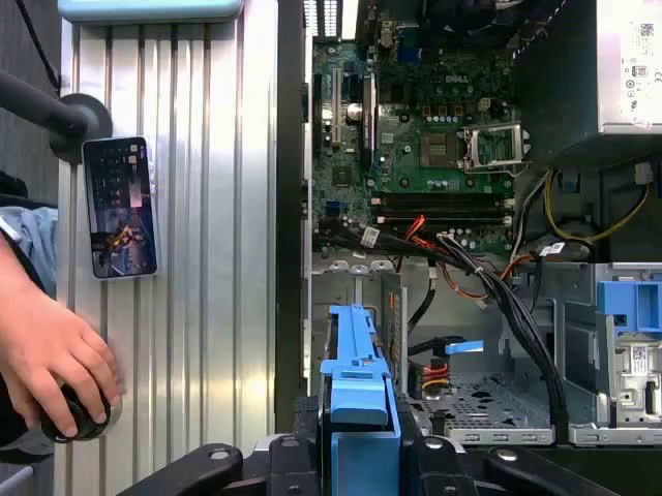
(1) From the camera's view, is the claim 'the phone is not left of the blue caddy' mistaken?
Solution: Yes.
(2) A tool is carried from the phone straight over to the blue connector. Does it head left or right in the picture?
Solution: Right.
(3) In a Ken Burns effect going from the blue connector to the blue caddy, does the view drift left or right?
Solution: Left.
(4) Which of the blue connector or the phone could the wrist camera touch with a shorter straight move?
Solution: The blue connector.
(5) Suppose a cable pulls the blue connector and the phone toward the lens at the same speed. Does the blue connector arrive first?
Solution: Yes.
